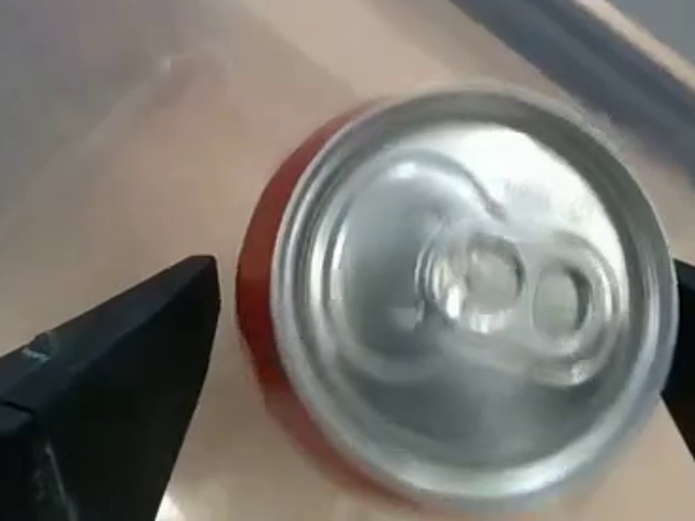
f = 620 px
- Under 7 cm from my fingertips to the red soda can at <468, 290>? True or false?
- True.
